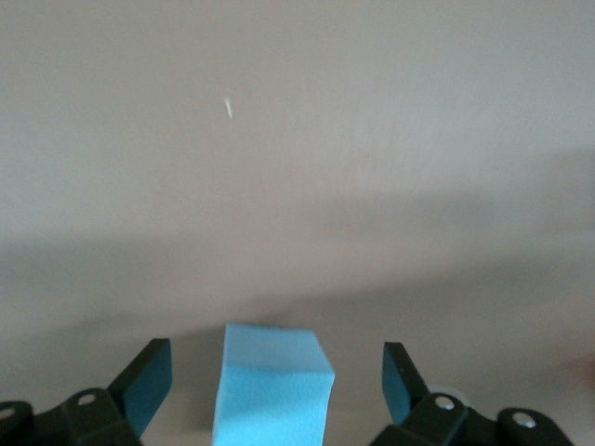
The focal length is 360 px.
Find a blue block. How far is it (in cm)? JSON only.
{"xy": [274, 386], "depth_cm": 17.5}
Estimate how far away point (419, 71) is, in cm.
24.3
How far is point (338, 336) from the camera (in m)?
0.247
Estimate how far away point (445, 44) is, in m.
0.246
